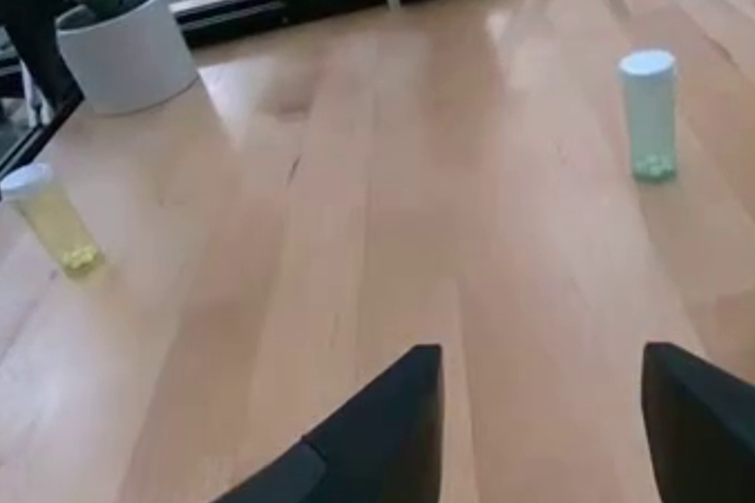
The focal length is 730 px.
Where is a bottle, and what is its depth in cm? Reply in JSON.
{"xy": [30, 186], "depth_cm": 38.7}
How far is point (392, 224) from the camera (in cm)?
39.4
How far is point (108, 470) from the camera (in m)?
0.293
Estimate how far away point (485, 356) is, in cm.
30.2
